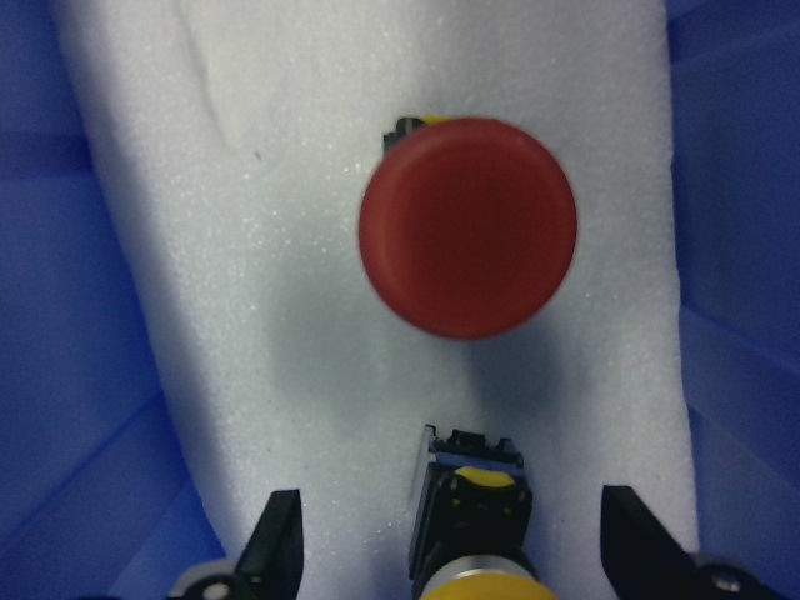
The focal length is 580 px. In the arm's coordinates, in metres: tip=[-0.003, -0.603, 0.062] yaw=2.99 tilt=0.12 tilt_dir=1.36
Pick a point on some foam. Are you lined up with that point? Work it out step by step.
Foam: pixel (238, 118)
Where the gripper would land: (448, 509)
Offset right in the picture ≈ -0.058 m
Offset up in the picture ≈ 0.107 m
Picture right, in the arm's axes = (cos(yaw), sin(yaw)) = (cos(2.99), sin(2.99)) = (-0.989, 0.151)
Picture up, in the arm's axes = (-sin(yaw), cos(yaw)) = (-0.151, -0.989)
Move = offset right × picture right + offset up × picture up = -0.058 × (-0.989, 0.151) + 0.107 × (-0.151, -0.989) = (0.041, -0.115) m
New position = tip + move = (-0.003, -0.603) + (0.041, -0.115) = (0.038, -0.718) m
Length of the move = √(0.041² + (-0.115)²) = 0.122 m
Lined up (within 0.02 m)? 0.122 ≥ 0.02, so no
